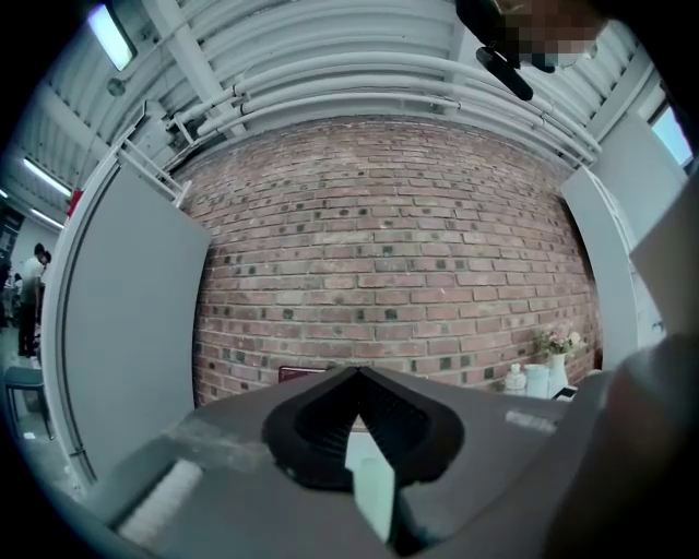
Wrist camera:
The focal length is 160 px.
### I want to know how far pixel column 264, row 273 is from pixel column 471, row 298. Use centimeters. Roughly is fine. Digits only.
78

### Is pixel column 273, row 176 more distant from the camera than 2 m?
no

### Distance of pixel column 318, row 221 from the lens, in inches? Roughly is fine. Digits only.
25

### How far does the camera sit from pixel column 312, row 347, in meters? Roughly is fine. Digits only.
0.52

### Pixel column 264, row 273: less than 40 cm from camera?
no

